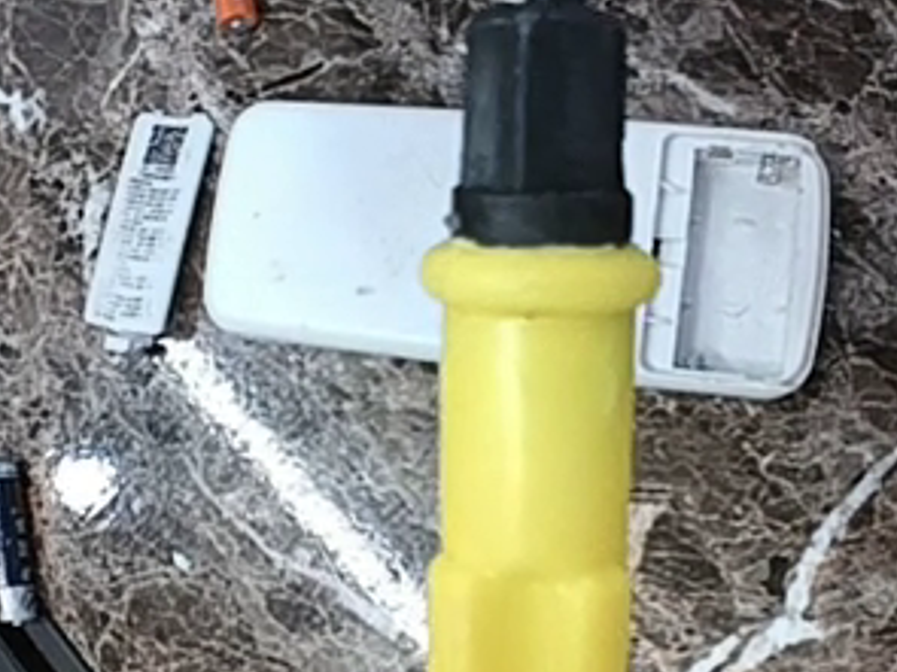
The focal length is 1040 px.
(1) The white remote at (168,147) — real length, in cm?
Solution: I'd guess 5.9 cm.
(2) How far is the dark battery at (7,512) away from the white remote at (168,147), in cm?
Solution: Straight line: 10.3 cm.
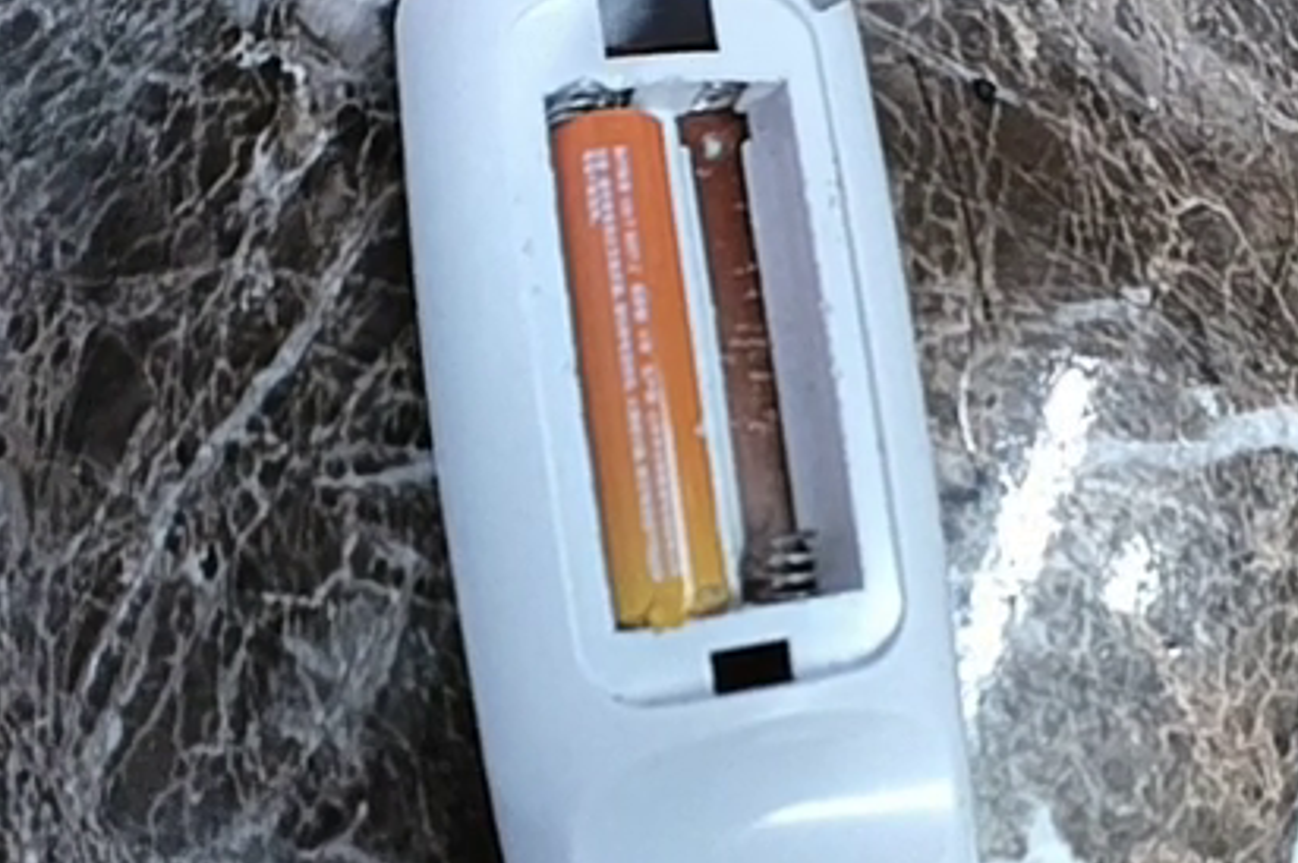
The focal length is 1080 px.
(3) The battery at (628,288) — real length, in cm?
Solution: I'd guess 4.4 cm.
